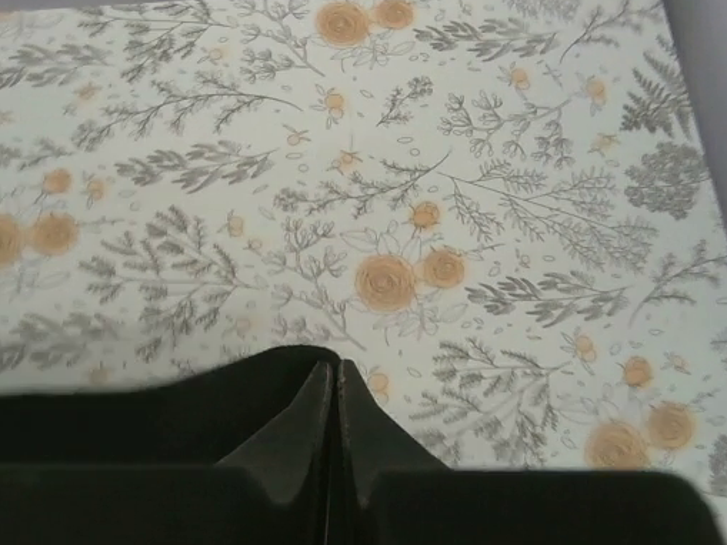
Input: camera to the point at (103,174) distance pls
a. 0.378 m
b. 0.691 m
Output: a
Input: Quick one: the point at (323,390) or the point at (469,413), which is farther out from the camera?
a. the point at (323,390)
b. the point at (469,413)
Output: b
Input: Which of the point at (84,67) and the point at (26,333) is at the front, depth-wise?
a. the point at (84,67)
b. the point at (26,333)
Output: b
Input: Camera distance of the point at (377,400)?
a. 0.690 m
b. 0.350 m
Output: b
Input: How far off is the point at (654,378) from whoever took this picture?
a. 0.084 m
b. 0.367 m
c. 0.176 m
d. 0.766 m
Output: b
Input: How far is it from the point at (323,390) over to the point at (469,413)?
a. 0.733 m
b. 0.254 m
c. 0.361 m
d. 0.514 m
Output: b
